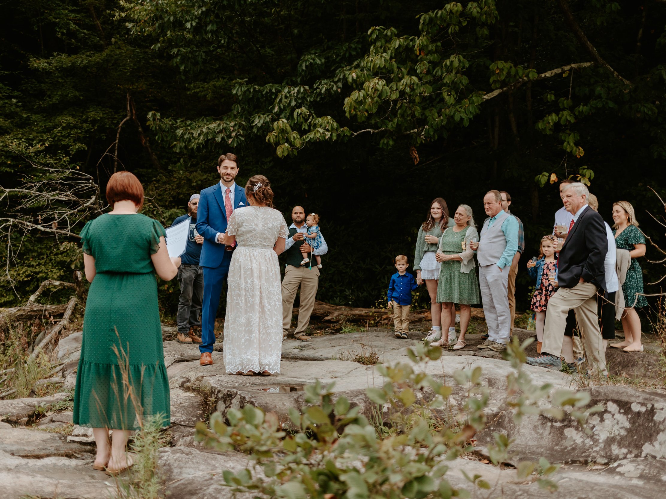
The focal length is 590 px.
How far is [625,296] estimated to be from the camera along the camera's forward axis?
7.16m

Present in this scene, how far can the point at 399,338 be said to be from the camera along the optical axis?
28.1ft

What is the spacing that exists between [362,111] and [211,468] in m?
6.59

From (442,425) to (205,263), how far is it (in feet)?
10.2

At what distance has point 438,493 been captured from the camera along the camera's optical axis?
195cm

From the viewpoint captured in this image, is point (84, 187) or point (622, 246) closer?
point (622, 246)

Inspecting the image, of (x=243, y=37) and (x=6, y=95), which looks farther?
(x=6, y=95)

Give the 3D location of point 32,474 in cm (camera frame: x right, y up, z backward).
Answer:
(-170, -127, -330)

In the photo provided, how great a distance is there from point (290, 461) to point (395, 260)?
286 inches

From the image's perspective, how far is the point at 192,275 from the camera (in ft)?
27.7

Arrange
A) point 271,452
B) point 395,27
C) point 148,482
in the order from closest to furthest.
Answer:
point 271,452 < point 148,482 < point 395,27

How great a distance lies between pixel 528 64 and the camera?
12712mm

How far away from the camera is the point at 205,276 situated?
6278mm

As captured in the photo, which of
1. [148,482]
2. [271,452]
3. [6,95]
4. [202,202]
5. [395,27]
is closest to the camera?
[271,452]

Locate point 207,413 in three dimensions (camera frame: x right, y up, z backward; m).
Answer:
(-1.00, -1.30, -4.65)

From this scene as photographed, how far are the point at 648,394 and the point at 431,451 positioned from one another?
282cm

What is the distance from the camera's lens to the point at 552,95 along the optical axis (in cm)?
1074

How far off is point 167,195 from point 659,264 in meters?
10.3

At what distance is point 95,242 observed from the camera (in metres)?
3.53

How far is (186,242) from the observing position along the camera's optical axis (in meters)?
4.24

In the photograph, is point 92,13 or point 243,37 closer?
point 243,37

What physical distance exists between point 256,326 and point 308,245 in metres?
3.07

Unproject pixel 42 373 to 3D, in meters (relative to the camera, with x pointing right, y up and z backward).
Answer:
(-3.61, -1.54, -7.26)
